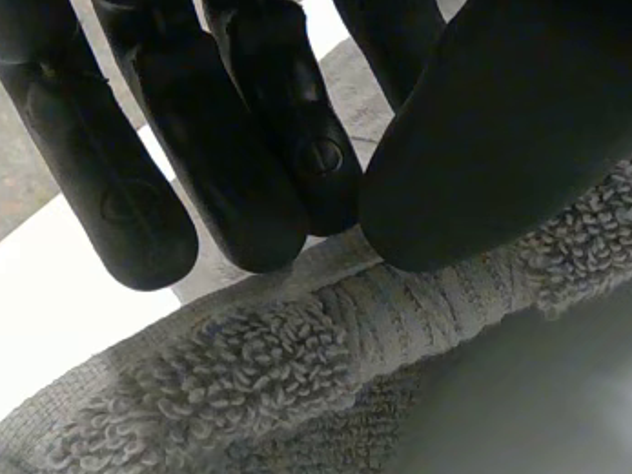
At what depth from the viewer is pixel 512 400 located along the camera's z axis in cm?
15.9

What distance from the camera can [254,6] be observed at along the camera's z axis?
14.1 cm

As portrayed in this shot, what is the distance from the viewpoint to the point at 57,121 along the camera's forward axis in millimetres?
120

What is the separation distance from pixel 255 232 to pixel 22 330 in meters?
0.338

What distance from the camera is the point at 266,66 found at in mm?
140

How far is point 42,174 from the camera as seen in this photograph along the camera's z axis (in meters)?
0.651

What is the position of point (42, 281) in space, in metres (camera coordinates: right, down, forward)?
(-0.178, 0.030, 0.471)

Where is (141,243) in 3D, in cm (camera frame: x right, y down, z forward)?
(-2.9, 0.1, 12.0)

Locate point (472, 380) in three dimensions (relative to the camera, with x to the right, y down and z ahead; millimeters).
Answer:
(38, 35, 171)

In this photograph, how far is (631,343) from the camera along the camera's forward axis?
152 mm

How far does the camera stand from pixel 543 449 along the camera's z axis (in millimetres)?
144

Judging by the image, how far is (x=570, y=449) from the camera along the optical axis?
0.462 ft

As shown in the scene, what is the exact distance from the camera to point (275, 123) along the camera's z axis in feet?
0.453
